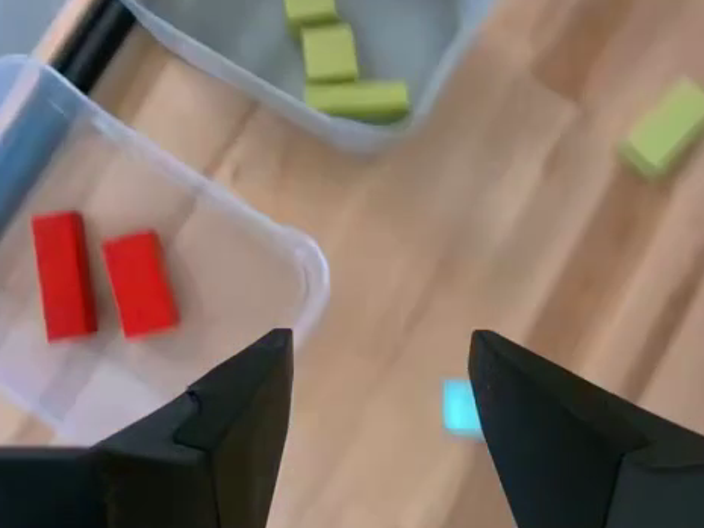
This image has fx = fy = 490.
- lens-to-point at (686,398) distance: 321 millimetres
- depth to the point at (439,102): 326 millimetres
- sensor-to-point at (115,350) distance: 303 millimetres
- the point at (695,55) camera distance: 339 millimetres
- lens-to-point at (137,26) distance: 316 millimetres
- the point at (85,68) z-depth: 304 millimetres
- the point at (152,235) camera depth: 290 millimetres
